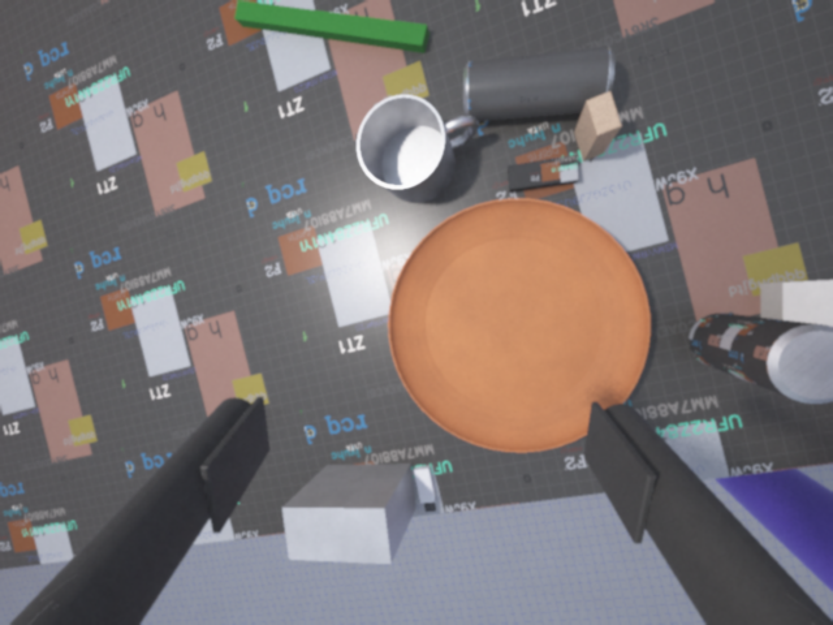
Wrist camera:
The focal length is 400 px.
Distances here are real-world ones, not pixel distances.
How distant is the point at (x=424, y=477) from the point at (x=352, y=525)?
10.5 cm.
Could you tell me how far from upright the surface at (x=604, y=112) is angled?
90°.
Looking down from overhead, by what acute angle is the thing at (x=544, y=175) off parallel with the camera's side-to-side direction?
5°.
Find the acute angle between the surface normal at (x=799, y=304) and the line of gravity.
0°.
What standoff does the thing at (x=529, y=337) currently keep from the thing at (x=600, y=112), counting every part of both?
5.4 cm.
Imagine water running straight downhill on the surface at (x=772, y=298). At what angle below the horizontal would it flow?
90°.
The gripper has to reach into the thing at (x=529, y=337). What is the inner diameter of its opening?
25.6 cm.
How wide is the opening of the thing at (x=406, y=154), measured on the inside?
8.2 cm.
